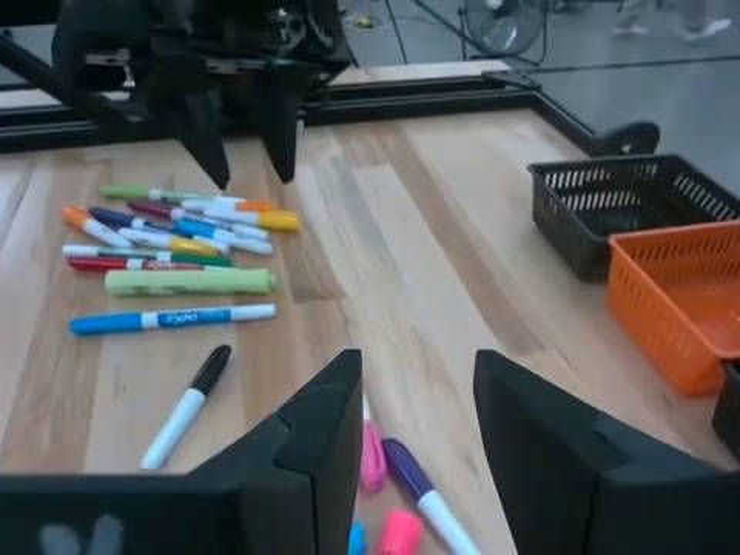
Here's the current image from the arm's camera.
> What's the along-axis gap between the gripper tips and the black bin at <622, 193>? Report lengths in cm.
Approximately 37.5 cm
> Operator question: is the blue-capped marker at <121, 322> on the right of the gripper?
No
> I need to line up with the pink marker at <375, 472>. How far sideways? Report lengths in cm.
0.9 cm left
> How far does the arm still need to advance before the fingertips are even with the pink marker at <375, 472>? Report lengths in cm.
Approximately 11.6 cm
> Which lies nearer to the arm's fingertips, the green marker at <70, 248> or the cap at <403, 524>?
The cap
